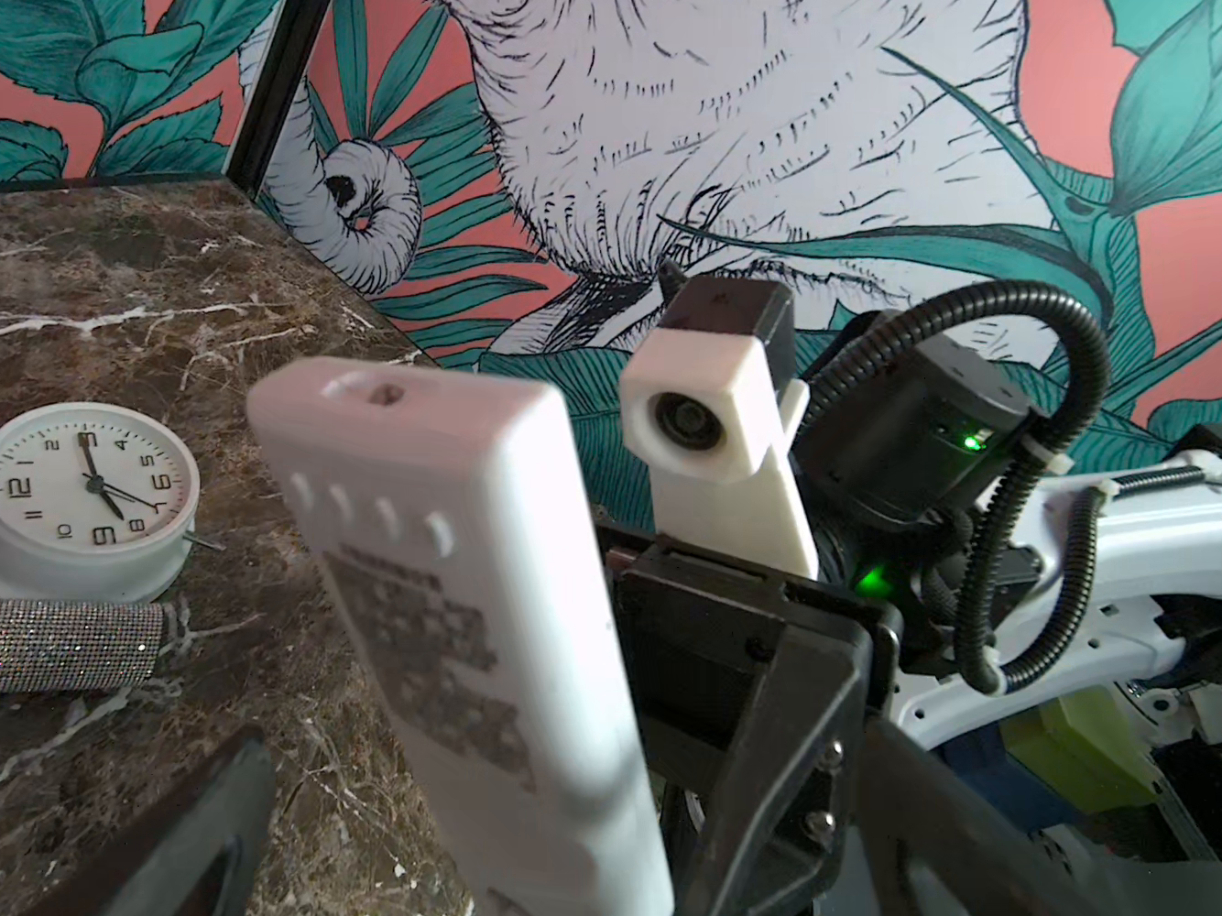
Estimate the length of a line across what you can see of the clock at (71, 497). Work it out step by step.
Physical span ≈ 10.9 cm
Edges: (67, 599), (75, 402)
Span in the image = √((75 - 67)² + (599 - 402)²) = 197 px
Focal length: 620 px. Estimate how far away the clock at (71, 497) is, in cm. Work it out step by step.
Depth = focal length × physical span / span in the image = 620 × 10.9 / 197 = 34.3 cm
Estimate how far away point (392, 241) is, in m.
0.77
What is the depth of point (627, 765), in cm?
10.2
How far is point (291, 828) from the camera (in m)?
0.33
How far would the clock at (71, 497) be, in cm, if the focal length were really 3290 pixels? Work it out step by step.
Depth = focal length × physical span / span in the image = 3290 × 10.9 / 197 = 182.0 cm
